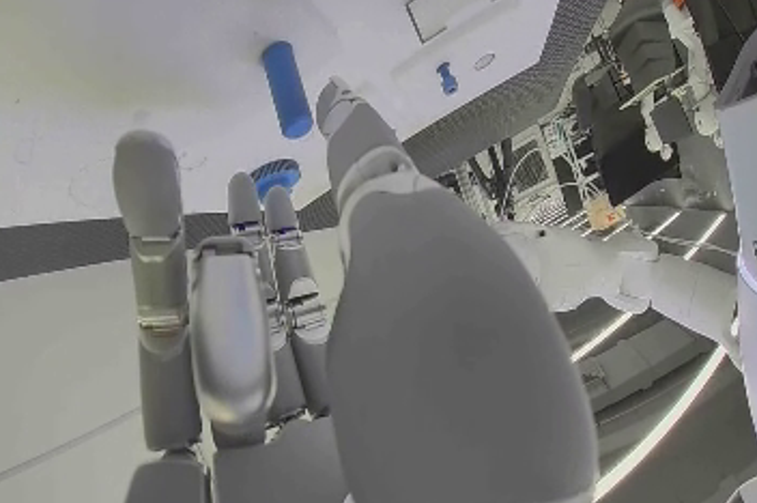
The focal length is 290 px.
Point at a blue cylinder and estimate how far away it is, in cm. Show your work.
Location: (280, 65)
Endpoints: (275, 44), (299, 135)
Size in the image = sqrt((299 - 275)^2 + (135 - 44)^2) = 94 px
Actual size: about 4.3 cm
Depth = focal length * actual size / size in the image = 290 * 4.3 / 94 = 13.3 cm
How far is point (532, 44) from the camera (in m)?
0.248
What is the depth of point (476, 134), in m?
0.502
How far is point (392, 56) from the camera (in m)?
0.192
